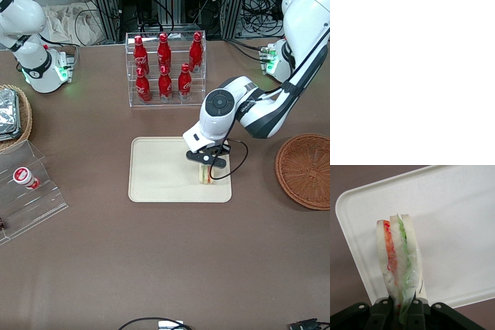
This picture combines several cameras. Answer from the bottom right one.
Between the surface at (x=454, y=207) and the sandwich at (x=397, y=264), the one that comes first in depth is the sandwich at (x=397, y=264).
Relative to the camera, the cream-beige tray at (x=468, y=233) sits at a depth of 246 millimeters.
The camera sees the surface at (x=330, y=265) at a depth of 261 millimeters.
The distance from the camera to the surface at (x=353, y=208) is 236 millimeters.
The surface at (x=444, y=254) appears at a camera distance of 254 millimeters.
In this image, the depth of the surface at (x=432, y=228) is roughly 244 millimeters.
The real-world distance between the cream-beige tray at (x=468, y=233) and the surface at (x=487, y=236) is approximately 36 millimeters.
